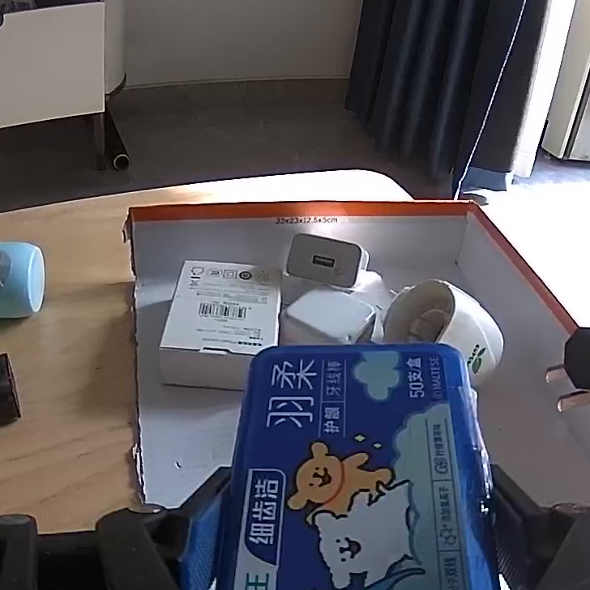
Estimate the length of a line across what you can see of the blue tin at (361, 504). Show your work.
Physical span ≈ 5.4 cm
Edge pixels: (223, 506), (489, 503)
Apparent span = sqrt((489 - 223)^2 + (506 - 503)^2) = 266 px
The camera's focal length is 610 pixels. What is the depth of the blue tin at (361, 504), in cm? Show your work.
Distance from the camera = focal length * physical span / apparent span = 610 * 5.4 / 266 = 12.4 cm
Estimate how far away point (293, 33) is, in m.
1.537
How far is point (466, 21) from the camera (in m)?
1.153
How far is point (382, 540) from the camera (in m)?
0.113
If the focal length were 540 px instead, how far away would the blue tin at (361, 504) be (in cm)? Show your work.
Distance from the camera = focal length * physical span / apparent span = 540 * 5.4 / 266 = 11.0 cm
